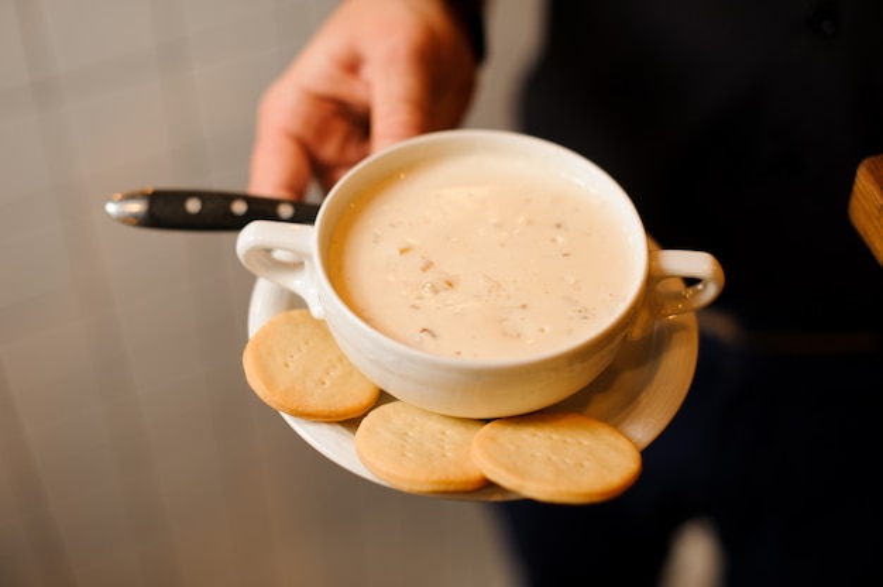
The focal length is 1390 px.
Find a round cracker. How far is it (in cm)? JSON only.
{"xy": [557, 457], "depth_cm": 46.9}
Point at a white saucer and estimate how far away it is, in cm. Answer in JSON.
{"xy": [604, 398], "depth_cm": 50.4}
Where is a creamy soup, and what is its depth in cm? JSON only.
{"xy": [481, 258], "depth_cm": 49.5}
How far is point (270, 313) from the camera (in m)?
0.53
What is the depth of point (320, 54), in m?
0.63
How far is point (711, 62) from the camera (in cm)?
63.6
